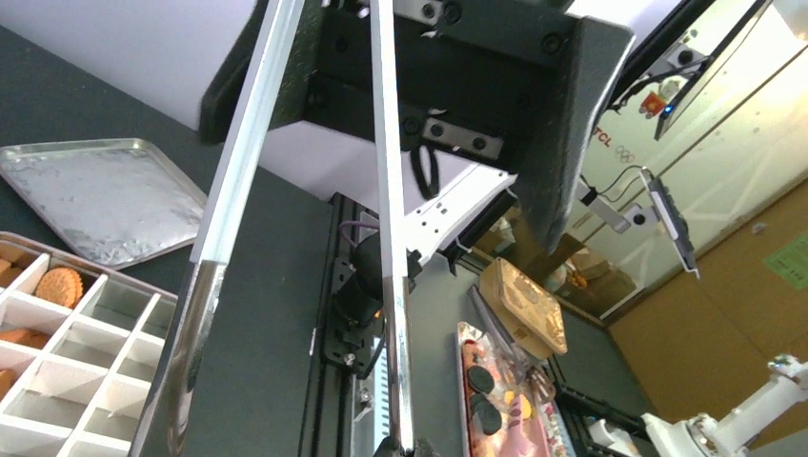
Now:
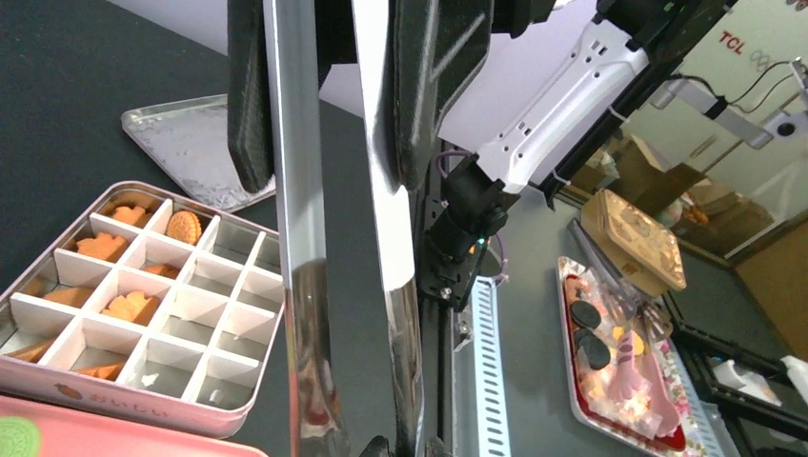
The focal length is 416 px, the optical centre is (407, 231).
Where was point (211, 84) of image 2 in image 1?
[110, 125]
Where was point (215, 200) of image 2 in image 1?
[103, 254]
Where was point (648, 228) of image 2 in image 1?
[536, 295]
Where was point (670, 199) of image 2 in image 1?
[556, 264]
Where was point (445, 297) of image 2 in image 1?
[348, 363]
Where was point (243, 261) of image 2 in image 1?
[130, 326]
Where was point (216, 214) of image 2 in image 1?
[103, 273]
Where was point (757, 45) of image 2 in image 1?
[621, 141]
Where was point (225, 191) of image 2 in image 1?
[116, 245]
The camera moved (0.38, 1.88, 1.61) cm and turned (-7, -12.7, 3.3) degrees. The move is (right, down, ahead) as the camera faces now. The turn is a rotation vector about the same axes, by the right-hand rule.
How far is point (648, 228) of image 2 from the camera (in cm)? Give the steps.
Match in image 1: (536, 295)
Lens distortion: small
Without the rotation = (536, 295) rotated by (7, 12.7, -3.3) degrees = (647, 236)
Disparity in y = 236 − 228 = 8 px, too small to triangulate
Depth by eye ≈ 82.6 cm
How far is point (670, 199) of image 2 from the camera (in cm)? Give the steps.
Match in image 1: (556, 264)
Lens distortion: small
Without the rotation = (556, 264) rotated by (7, 12.7, -3.3) degrees = (671, 201)
Disparity in y = 201 − 199 = 2 px, too small to triangulate
Depth by eye ≈ 299.0 cm
